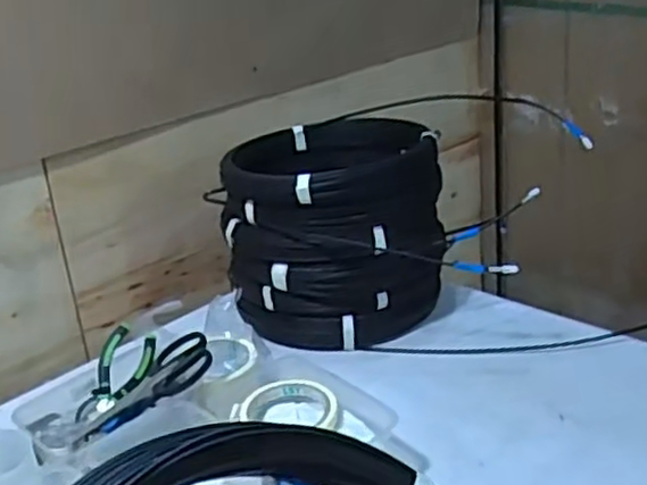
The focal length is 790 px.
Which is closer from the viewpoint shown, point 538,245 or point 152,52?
point 152,52

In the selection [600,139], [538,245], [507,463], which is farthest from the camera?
[538,245]

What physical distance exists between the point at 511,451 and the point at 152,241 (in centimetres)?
62.2

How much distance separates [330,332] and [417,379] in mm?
131

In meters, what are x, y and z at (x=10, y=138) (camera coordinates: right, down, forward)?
(-0.397, -0.133, 0.995)

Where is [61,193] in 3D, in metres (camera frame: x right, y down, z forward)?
(-0.354, -0.066, 1.063)

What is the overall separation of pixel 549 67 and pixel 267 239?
84.6cm

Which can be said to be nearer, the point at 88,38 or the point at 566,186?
the point at 88,38

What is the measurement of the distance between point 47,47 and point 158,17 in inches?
6.77

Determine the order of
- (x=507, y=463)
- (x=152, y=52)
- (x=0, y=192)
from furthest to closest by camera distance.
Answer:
1. (x=152, y=52)
2. (x=0, y=192)
3. (x=507, y=463)

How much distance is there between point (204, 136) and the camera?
3.799 feet

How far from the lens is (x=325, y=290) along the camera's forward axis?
3.113 feet

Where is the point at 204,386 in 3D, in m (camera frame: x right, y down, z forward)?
(-0.129, 0.156, 0.848)

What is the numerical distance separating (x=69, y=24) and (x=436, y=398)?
656 mm

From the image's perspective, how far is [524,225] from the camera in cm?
169.4

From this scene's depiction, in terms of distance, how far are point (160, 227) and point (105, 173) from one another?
0.122 meters

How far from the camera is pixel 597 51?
144.8 cm

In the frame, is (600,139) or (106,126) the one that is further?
(600,139)

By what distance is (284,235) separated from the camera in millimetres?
934

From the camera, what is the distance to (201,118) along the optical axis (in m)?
1.152

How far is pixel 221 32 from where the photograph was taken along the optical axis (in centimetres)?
117.7

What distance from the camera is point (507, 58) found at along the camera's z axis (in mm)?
1603

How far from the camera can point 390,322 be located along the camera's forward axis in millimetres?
983
